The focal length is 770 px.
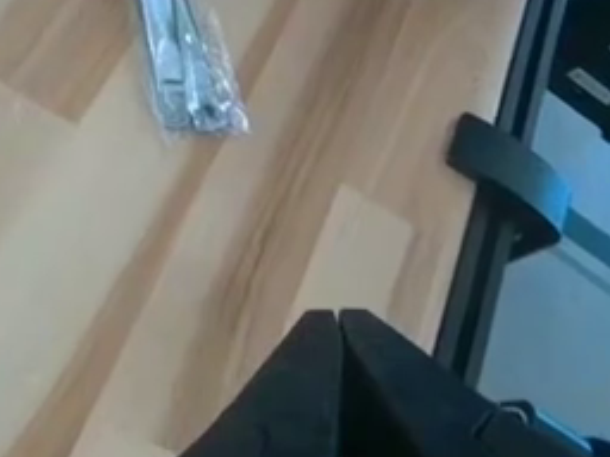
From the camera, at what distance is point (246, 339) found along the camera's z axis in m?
0.240

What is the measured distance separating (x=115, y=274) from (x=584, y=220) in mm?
1531

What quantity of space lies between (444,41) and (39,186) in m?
0.186

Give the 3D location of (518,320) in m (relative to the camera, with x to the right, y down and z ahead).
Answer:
(0.388, 0.167, 1.432)

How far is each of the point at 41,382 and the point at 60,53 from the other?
0.338 feet

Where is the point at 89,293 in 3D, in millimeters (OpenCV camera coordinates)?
(-62, 19, 220)

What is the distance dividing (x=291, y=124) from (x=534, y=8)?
6.34 inches

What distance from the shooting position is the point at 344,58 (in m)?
0.298

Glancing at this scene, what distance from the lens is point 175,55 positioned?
25.9cm

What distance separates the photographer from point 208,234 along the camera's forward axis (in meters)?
0.245

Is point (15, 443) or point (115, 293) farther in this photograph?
point (115, 293)

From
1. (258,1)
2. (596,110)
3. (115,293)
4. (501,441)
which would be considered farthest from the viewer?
(596,110)

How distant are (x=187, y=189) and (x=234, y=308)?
41 millimetres

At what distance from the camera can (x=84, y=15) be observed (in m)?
0.249

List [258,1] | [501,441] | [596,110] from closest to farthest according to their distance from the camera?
1. [501,441]
2. [258,1]
3. [596,110]

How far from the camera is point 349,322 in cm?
10.1

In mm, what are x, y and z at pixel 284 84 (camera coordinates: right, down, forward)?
(-8, -52, 280)

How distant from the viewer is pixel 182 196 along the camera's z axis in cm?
24.5

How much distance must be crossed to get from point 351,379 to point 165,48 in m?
0.195

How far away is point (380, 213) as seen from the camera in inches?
11.07

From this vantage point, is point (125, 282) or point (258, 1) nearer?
point (125, 282)

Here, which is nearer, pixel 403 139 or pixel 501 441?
pixel 501 441

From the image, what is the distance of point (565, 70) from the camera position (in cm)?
61.5
